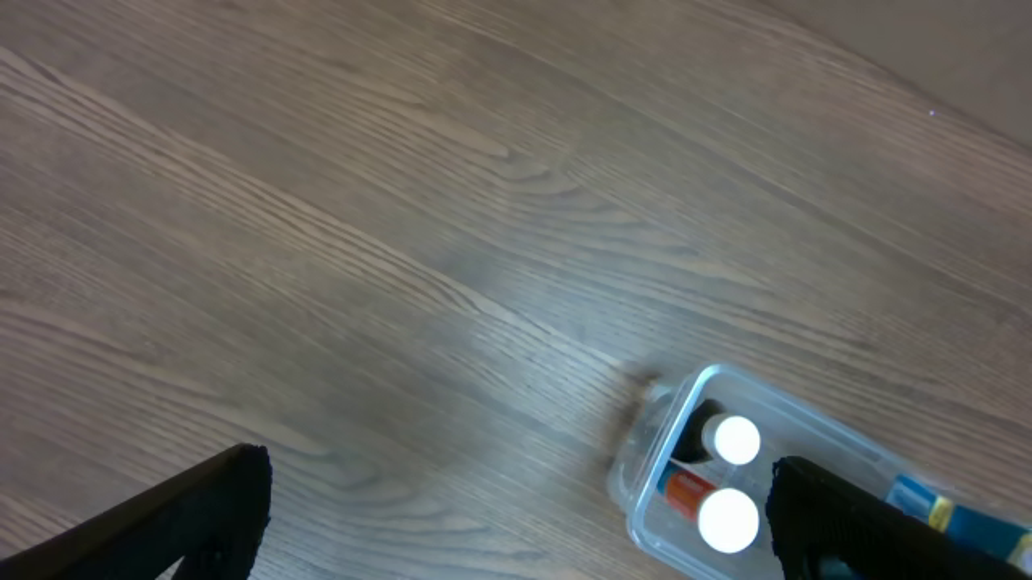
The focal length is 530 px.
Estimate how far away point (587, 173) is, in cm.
45.5
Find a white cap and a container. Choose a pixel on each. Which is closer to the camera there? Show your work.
White cap: at (729, 514), depth ≈ 29.3 cm
Container: at (840, 456), depth ≈ 44.8 cm
Depths: 29.3 < 44.8
Closer to the camera: white cap
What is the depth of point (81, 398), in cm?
38.4
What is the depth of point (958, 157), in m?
0.504
